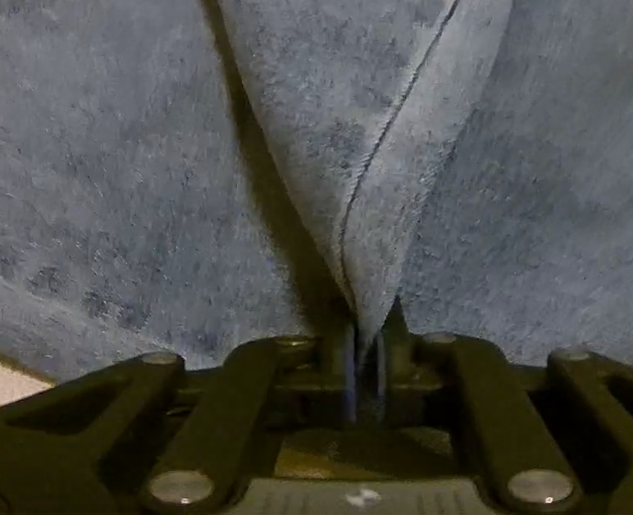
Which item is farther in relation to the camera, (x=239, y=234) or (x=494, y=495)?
(x=239, y=234)

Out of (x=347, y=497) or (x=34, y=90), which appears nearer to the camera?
(x=347, y=497)

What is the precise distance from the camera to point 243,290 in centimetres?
16.6

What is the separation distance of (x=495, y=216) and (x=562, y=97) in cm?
4.7

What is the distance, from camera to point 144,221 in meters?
0.171

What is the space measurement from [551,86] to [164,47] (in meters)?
0.125

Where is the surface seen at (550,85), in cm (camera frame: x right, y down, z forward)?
(7.5, -5.4, 18.2)

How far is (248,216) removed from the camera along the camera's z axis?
0.559ft

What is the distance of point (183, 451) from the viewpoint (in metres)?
0.075

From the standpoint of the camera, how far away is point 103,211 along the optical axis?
6.74 inches

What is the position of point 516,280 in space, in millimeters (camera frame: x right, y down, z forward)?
(59, 7, 174)

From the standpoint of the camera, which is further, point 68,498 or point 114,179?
point 114,179

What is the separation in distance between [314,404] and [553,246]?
4.18 inches

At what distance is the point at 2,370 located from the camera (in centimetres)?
16.3

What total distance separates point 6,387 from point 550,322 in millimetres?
160

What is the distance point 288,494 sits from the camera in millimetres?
67

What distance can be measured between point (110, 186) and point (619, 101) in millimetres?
166

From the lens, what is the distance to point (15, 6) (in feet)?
0.599

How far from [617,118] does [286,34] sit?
0.366ft

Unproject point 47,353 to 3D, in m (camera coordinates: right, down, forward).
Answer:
(-0.076, 0.029, 0.162)

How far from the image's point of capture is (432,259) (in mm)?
174
